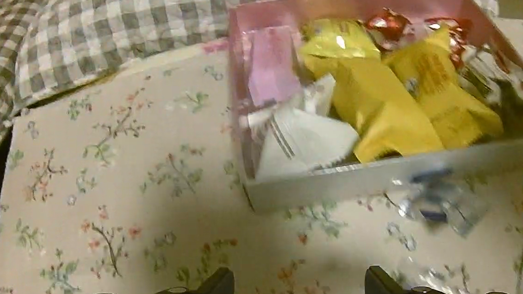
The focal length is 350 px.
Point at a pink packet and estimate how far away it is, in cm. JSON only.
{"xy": [272, 81], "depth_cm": 25.4}
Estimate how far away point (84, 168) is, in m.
0.25
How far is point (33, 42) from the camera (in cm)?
26.1
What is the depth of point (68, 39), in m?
0.27
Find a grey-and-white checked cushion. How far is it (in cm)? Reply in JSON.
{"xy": [120, 3], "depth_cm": 27.2}
